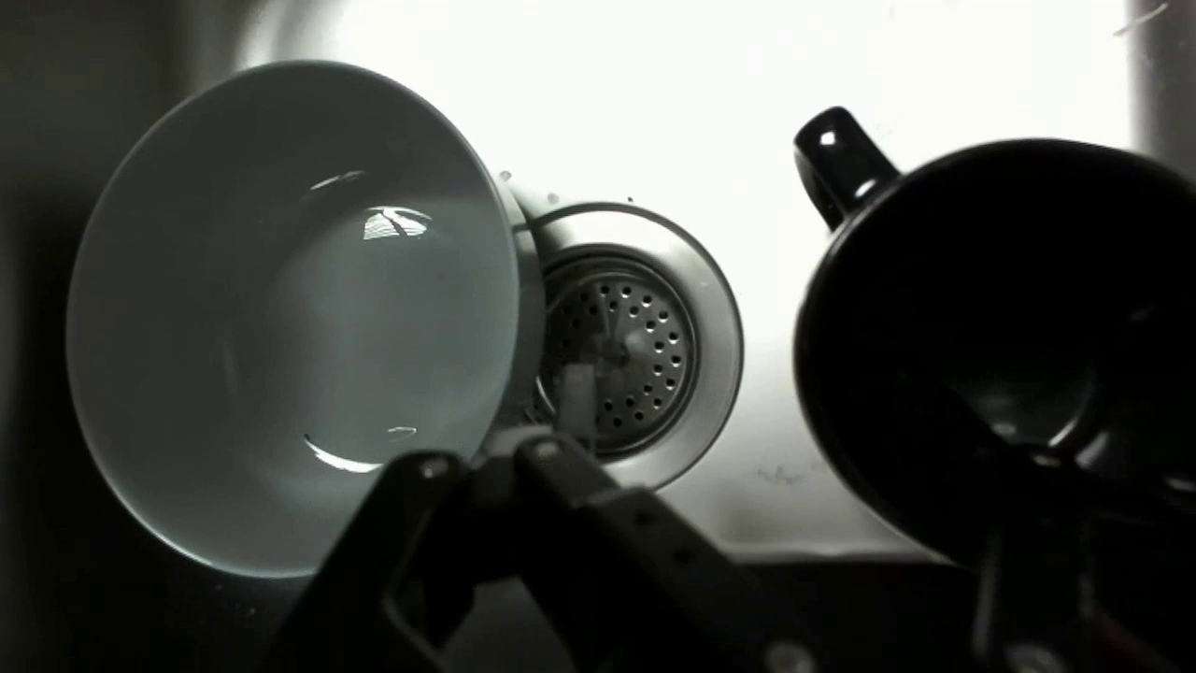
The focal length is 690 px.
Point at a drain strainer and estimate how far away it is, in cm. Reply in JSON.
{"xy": [620, 330], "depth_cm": 27.7}
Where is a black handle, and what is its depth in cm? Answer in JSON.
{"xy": [845, 169], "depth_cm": 16.9}
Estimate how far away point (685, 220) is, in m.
0.271
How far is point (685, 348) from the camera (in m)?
0.270
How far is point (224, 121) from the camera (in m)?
0.261
